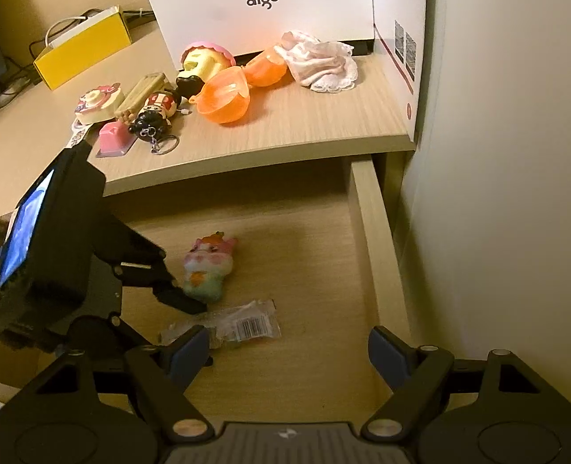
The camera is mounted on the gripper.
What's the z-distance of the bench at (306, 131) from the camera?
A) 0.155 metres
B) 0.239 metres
B
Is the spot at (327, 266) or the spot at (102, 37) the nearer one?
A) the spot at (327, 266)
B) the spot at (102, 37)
A
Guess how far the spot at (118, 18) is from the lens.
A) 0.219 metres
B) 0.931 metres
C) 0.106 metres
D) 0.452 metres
D
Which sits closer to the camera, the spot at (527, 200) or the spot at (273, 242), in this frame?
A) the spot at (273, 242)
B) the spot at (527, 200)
B
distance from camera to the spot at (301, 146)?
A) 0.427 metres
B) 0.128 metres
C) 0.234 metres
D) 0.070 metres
C
